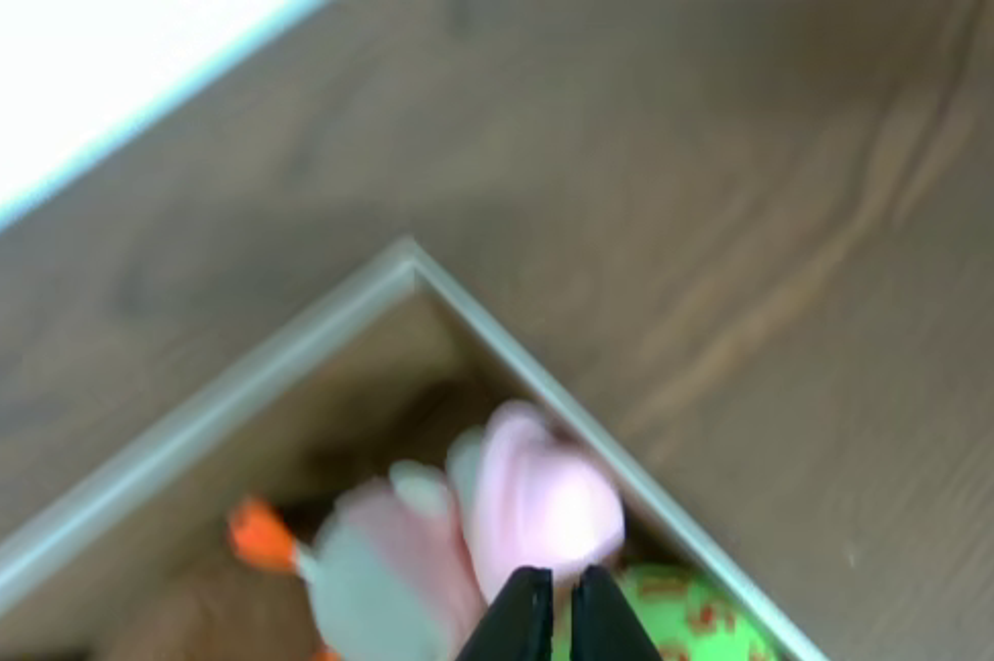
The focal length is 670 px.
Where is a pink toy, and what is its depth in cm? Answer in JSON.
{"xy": [537, 496], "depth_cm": 18.0}
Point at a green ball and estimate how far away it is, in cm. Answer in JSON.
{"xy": [719, 653], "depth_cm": 14.8}
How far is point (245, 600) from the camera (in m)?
0.192
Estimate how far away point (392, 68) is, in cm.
37.9
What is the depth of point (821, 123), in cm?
33.5
